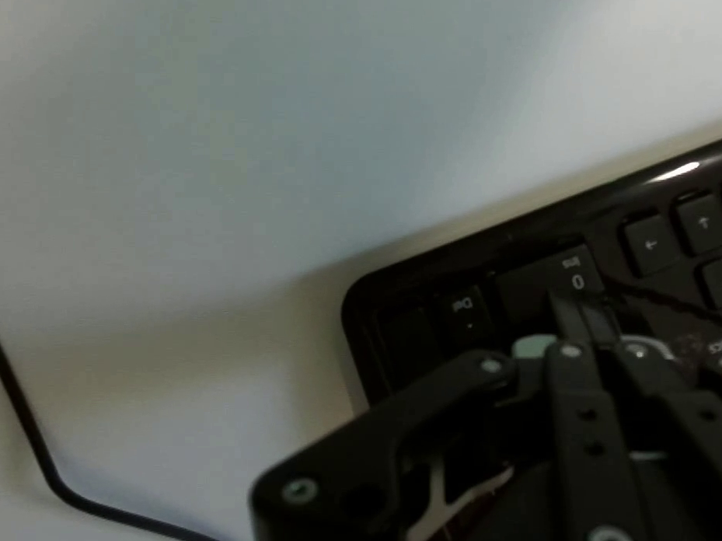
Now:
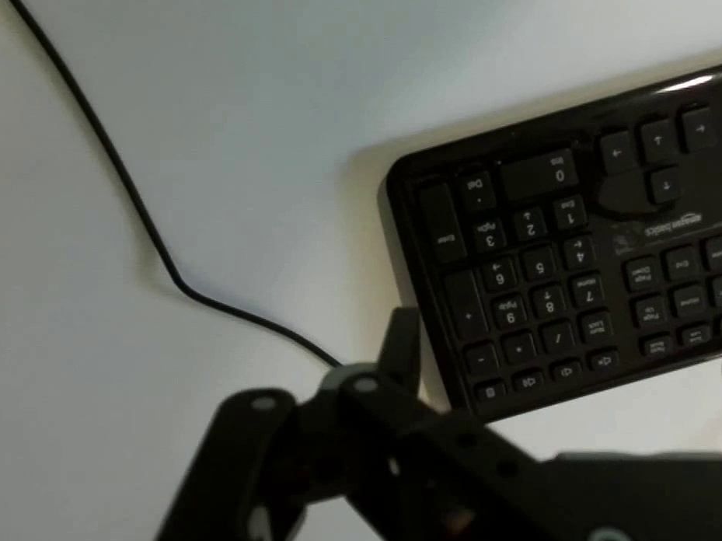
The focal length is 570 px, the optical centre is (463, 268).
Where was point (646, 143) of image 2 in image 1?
[688, 228]
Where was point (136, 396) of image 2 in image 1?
out of view
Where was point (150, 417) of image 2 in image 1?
out of view
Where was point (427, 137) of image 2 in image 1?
[395, 250]
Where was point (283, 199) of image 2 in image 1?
[206, 351]
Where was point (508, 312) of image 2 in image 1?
hidden
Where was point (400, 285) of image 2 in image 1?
hidden
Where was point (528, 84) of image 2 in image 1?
[519, 172]
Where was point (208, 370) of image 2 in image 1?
out of view
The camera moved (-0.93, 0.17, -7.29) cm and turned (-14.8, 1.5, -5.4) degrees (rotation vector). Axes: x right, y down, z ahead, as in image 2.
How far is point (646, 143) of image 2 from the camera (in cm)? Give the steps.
Match in image 1: (688, 228)
Lens distortion: small
Without the rotation = (688, 228) rotated by (14.8, -1.5, 5.4) degrees = (691, 97)
Disparity in y = 97 - 143 = -46 px
Pixels from centre = 97 - 268 = -171 px
Depth = (focal length * move down - pixels from centre * move ahead) / disparity = (570 * 0.17 - (-171) * (-7.29)) / (-46) = (96.9 - 1246.59) / (-46) = -1149.69 / (-46) = 25.0 cm
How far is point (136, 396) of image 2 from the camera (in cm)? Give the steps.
Match in image 1: out of view, so can't triangulate
Depth by eye: about 29.0 cm
